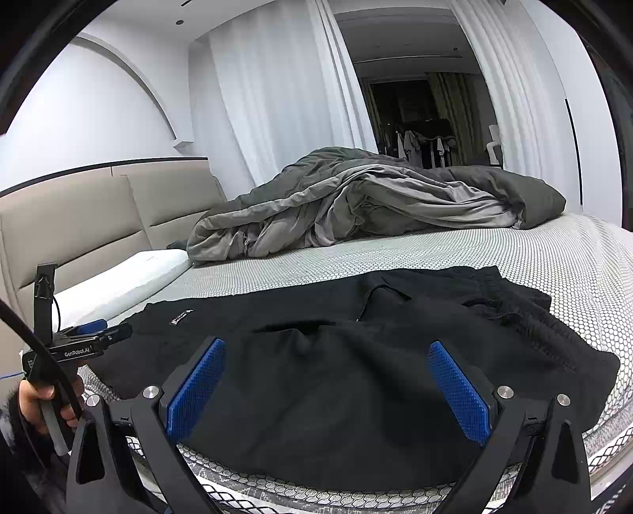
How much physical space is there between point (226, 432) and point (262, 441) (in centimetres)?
3.9

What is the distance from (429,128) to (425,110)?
19.09 inches

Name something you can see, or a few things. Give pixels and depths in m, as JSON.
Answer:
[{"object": "pants", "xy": [336, 379], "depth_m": 0.208}]

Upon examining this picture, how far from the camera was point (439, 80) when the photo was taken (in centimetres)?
302.7

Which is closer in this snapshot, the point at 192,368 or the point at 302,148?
the point at 192,368

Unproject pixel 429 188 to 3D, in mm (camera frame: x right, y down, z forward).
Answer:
(359, -281, 743)

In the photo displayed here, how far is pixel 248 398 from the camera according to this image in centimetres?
21.4

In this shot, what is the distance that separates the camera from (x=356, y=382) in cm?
19.7

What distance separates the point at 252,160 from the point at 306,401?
256.5cm

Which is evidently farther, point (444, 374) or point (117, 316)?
point (117, 316)

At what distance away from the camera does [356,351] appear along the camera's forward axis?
0.220 meters

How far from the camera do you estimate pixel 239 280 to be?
730 millimetres

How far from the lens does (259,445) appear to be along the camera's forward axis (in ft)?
0.532

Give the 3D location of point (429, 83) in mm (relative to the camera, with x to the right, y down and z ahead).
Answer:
(1929, -3461, 3192)

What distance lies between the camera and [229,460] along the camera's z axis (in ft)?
0.495

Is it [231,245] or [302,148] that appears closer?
[231,245]

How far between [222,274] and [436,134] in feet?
13.481

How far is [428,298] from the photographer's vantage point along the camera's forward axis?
0.257 m
